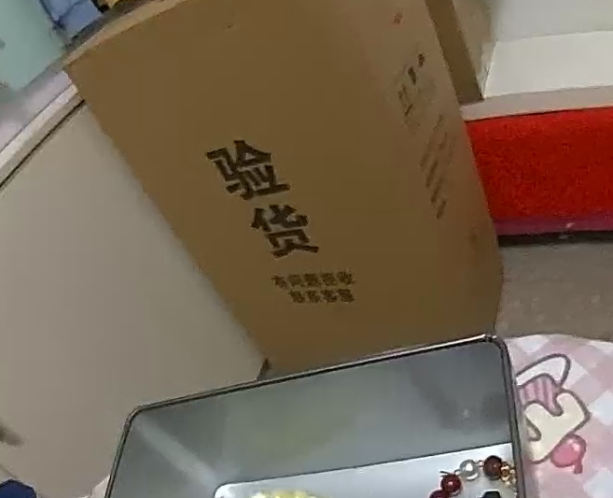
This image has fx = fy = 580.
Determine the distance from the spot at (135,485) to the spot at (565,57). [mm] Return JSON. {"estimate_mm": 1210}
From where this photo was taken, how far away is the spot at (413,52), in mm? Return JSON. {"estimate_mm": 829}
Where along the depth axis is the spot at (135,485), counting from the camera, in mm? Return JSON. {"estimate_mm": 202}
